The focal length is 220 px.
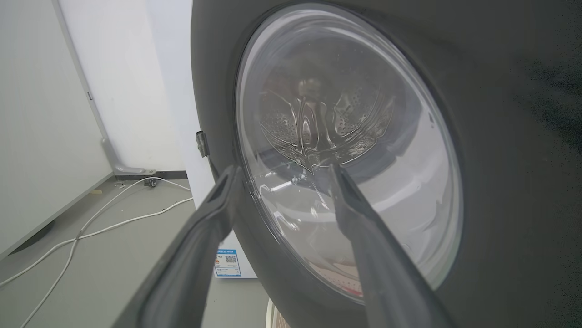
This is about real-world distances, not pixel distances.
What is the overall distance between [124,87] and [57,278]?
0.759 meters

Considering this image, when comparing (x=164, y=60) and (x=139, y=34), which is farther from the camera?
(x=139, y=34)

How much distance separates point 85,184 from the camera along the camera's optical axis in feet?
3.175

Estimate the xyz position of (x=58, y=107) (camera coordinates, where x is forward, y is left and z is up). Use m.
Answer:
(0.839, 0.903, 0.195)

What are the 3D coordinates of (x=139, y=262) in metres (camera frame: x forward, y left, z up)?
(0.723, 0.493, -0.348)

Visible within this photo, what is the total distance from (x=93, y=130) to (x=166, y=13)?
0.974 metres

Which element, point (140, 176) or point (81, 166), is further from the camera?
point (140, 176)

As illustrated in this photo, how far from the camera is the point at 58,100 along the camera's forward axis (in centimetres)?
83.9

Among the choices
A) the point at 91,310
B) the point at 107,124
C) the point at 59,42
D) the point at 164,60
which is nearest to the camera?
the point at 164,60

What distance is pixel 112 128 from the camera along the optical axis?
105.9 centimetres

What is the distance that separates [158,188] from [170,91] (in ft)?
2.900

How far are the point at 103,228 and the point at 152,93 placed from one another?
59.6cm

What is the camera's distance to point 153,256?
729 millimetres

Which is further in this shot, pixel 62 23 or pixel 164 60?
pixel 62 23

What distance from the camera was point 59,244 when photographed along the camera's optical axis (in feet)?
2.608

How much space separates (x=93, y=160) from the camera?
1008 mm

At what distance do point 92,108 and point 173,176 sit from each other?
473 millimetres

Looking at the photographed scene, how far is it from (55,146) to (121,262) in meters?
0.534

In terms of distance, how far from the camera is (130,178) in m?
1.160

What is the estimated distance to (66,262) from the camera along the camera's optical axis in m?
0.728

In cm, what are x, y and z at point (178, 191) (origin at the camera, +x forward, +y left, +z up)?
(108.1, 53.3, -16.6)

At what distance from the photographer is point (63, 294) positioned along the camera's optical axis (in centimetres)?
62.1

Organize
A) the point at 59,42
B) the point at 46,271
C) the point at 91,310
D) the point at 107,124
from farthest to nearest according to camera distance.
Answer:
the point at 107,124 > the point at 59,42 > the point at 46,271 > the point at 91,310
